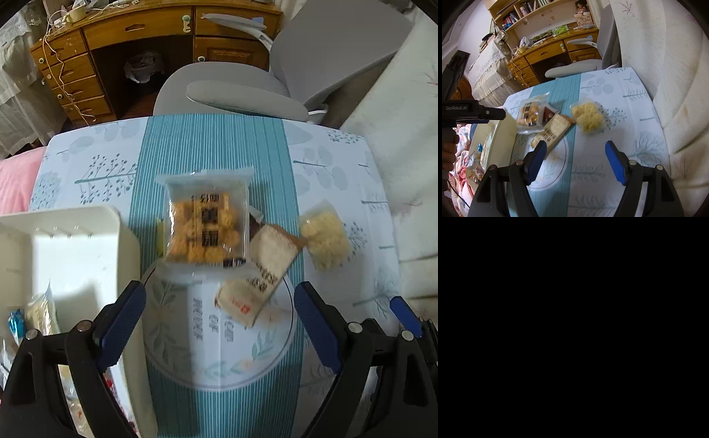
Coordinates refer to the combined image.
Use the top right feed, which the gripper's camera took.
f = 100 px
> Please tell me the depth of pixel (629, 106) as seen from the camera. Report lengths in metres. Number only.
0.241
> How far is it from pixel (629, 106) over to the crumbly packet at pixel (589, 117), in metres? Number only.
0.116
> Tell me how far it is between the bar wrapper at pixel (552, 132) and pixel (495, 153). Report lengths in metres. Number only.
0.178
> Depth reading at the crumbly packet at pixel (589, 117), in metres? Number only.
0.226
